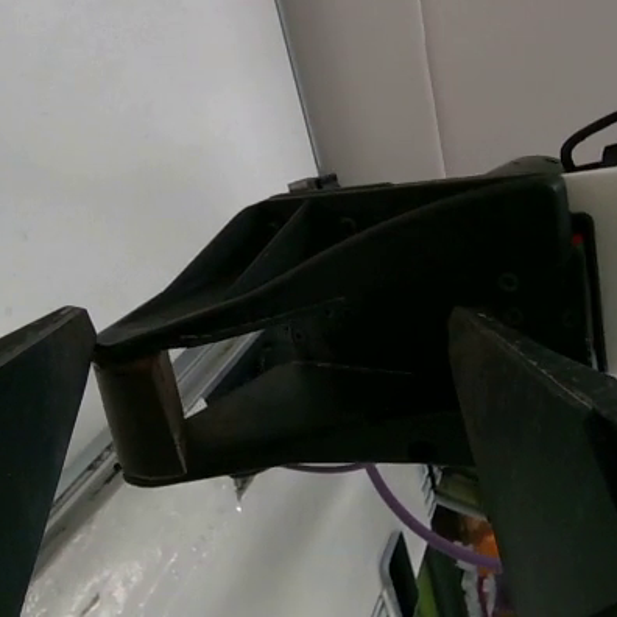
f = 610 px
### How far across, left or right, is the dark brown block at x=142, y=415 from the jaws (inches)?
1.2 inches to the left

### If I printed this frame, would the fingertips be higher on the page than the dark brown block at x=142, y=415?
yes

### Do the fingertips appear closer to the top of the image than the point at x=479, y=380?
yes

